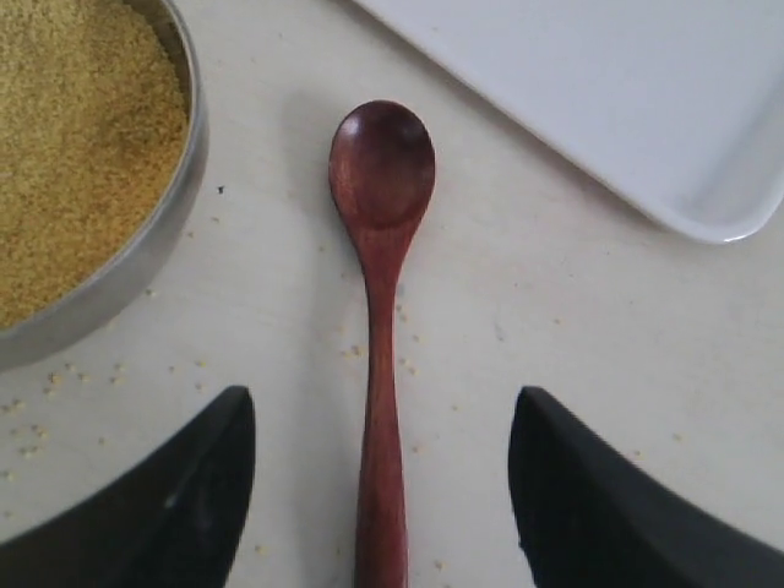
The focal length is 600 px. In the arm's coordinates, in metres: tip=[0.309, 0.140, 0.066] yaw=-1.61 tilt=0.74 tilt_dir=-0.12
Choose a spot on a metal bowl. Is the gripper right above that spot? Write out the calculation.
Metal bowl: at (55, 327)
Where the gripper would land: (364, 458)
Error right in the picture ≈ -0.078 m
Error up in the picture ≈ 0.025 m
Picture right, in the arm's axes = (cos(yaw), sin(yaw)) = (cos(-1.61), sin(-1.61)) = (-0.039, -0.999)
Picture up, in the arm's axes = (-sin(yaw), cos(yaw)) = (0.999, -0.039)
Move = error right · picture right + error up · picture up = -0.078 · (-0.039, -0.999) + 0.025 · (0.999, -0.039) = (0.028, 0.077) m
Goal = tip + move = (0.309, 0.140) + (0.028, 0.077) = (0.337, 0.217) m
Length of the move = √(0.028² + 0.077²) = 0.082 m
Lined up (within 0.02 m)? 0.082 ≥ 0.02, so no
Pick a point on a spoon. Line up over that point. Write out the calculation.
Spoon: at (382, 158)
Where the gripper would land: (364, 458)
Error right in the picture ≈ 0.004 m
Error up in the picture ≈ 0.105 m
Picture right, in the arm's axes = (cos(yaw), sin(yaw)) = (cos(-1.61), sin(-1.61)) = (-0.039, -0.999)
Picture up, in the arm's axes = (-sin(yaw), cos(yaw)) = (0.999, -0.039)
Move = error right · picture right + error up · picture up = 0.004 · (-0.039, -0.999) + 0.105 · (0.999, -0.039) = (0.105, -0.008) m
Goal = tip + move = (0.309, 0.140) + (0.105, -0.008) = (0.414, 0.132) m
Length of the move = √(0.105² + (-0.008)²) = 0.105 m
Lined up before moving (within 0.02 m)? 0.105 ≥ 0.02, so no
